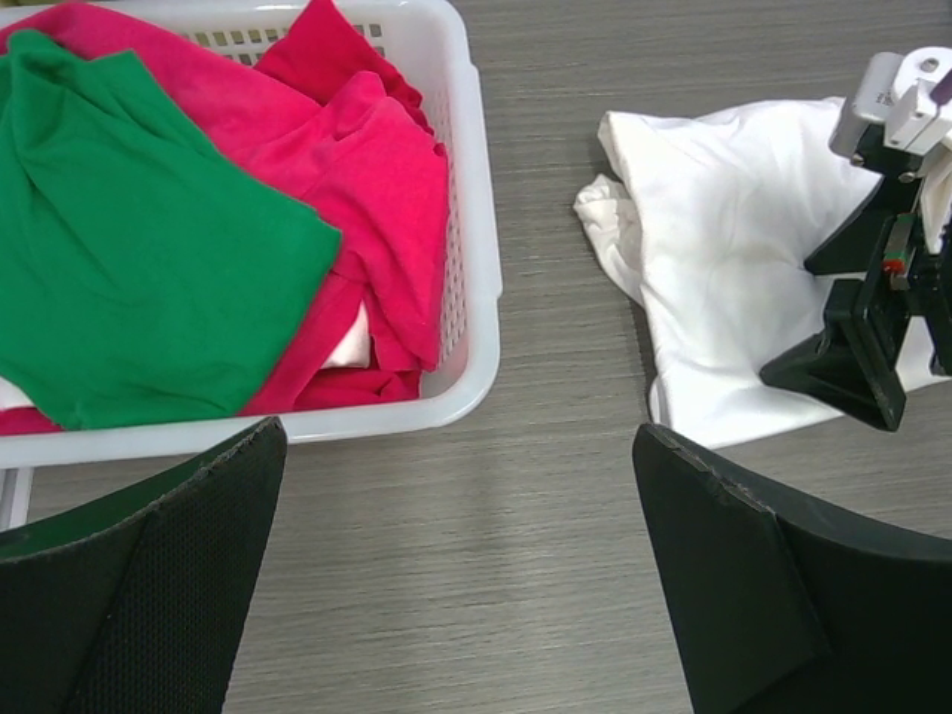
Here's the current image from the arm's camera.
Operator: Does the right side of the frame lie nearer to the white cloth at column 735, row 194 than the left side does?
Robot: yes
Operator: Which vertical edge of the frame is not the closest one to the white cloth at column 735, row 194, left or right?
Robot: left
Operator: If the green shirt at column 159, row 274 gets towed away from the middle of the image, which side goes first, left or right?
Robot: left
